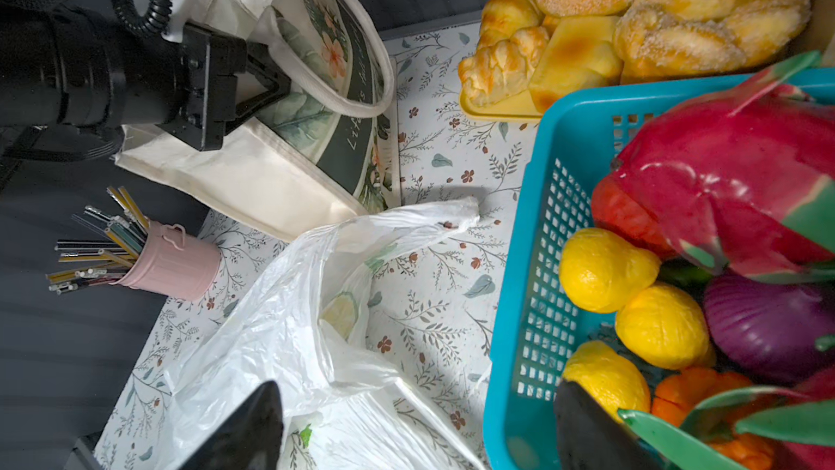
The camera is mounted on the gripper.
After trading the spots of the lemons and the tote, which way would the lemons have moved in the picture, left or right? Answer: left
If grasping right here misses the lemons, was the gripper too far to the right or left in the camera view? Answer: left
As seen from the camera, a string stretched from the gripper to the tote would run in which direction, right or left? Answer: left
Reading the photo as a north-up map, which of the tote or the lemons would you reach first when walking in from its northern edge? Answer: the tote
